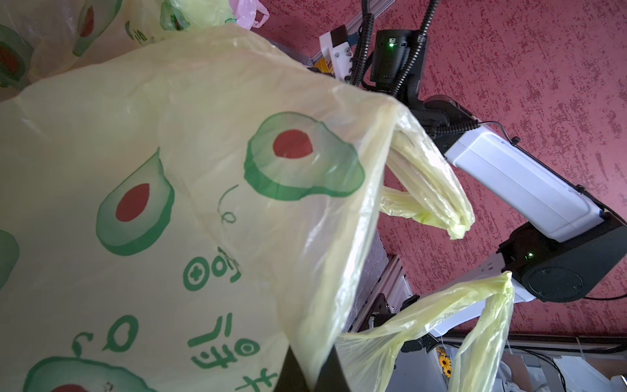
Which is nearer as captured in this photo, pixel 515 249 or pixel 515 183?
pixel 515 183

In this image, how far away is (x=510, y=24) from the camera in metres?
0.536

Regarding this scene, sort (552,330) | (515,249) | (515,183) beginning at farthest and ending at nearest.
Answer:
(552,330), (515,249), (515,183)

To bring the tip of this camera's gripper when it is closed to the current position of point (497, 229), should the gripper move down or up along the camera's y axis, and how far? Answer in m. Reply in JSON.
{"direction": "down", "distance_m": 0.042}

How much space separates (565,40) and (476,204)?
39.1 cm

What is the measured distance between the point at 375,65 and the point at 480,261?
2.175 ft

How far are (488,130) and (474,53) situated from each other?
46.3cm

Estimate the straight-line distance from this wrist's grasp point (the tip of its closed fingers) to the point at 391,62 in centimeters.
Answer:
30.6

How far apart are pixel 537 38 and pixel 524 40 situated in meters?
0.022

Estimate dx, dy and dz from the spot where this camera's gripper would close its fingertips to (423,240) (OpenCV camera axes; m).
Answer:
(0.381, 0.096, 0.653)

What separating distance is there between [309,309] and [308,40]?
79.0cm

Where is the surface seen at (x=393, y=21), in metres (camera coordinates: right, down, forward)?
(0.253, -0.494, 0.670)

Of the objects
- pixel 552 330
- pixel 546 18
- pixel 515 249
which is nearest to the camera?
pixel 515 249

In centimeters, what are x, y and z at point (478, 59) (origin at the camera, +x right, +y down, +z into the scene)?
(44.2, -33.3, 58.0)

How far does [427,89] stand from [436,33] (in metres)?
0.135

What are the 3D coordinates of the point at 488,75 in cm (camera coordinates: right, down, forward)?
(46.4, -29.2, 57.6)

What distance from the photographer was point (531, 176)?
0.270m

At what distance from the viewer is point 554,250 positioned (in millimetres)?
272

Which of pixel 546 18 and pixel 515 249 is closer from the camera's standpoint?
pixel 515 249

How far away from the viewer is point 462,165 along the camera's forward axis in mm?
292

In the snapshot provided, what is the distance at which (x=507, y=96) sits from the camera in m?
0.563

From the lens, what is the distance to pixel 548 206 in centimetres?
27.0

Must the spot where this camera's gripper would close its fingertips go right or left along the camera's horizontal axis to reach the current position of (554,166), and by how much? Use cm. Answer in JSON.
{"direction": "right", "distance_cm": 59.7}

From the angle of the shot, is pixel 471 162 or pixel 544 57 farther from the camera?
pixel 544 57

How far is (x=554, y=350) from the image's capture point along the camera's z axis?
0.599 meters

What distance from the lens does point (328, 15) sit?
25.09 inches

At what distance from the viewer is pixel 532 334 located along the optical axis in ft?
2.127
